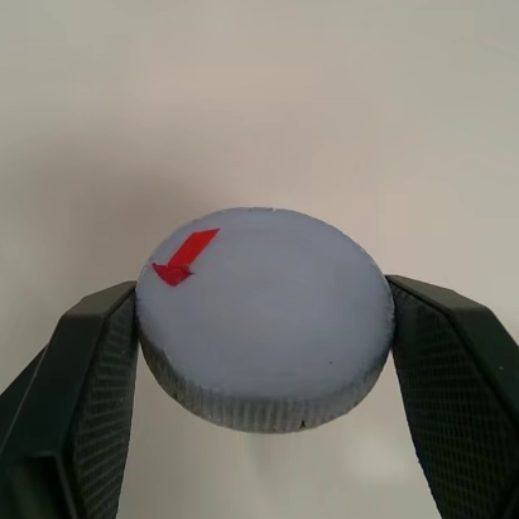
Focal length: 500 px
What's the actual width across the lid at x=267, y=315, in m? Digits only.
0.046

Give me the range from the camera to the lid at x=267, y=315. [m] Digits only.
0.086

